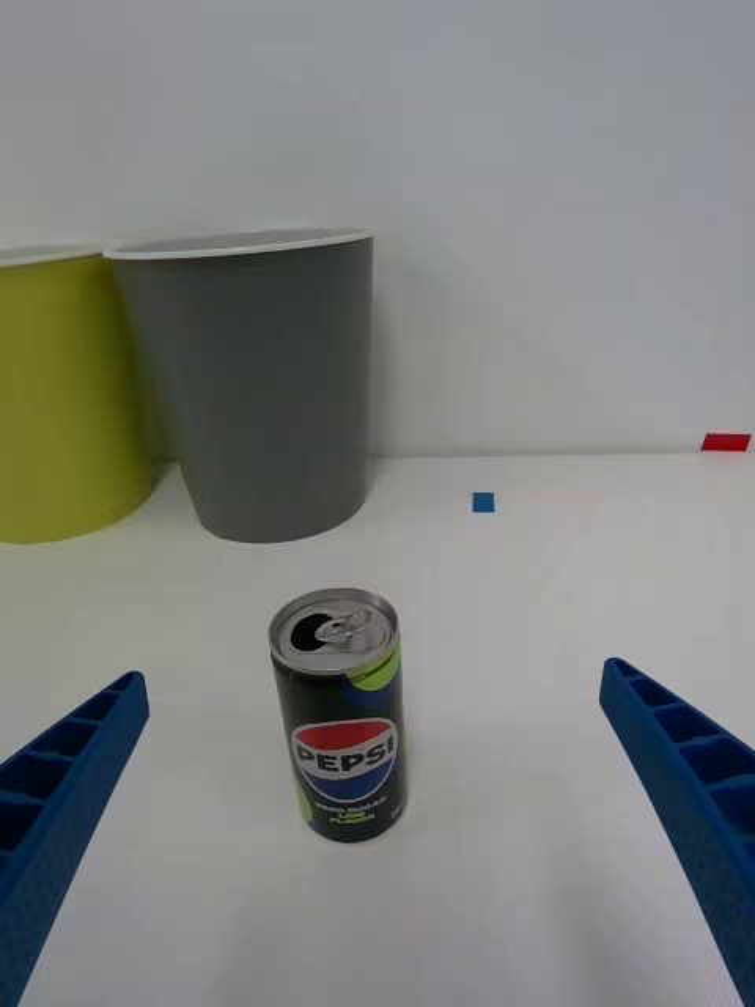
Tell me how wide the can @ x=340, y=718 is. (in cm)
Approx. 4.9 cm
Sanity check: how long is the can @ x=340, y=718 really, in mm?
Approx. 112 mm
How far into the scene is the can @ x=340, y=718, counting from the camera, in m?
Approx. 0.236 m
